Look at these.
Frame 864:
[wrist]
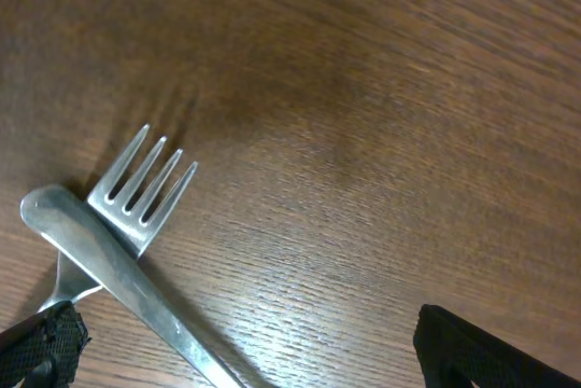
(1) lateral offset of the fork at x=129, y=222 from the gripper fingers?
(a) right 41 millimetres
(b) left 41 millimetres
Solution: b
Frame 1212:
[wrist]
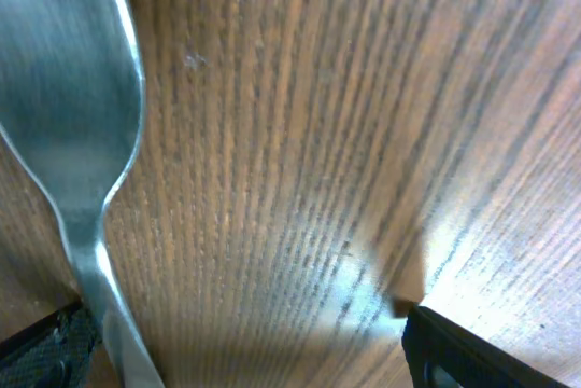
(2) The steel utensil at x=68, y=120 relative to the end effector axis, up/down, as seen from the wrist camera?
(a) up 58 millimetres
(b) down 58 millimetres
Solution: a
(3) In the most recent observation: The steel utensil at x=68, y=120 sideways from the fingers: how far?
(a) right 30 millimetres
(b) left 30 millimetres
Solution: b
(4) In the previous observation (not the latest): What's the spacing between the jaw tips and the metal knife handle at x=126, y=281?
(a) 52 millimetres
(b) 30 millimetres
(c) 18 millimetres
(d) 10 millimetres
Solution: a
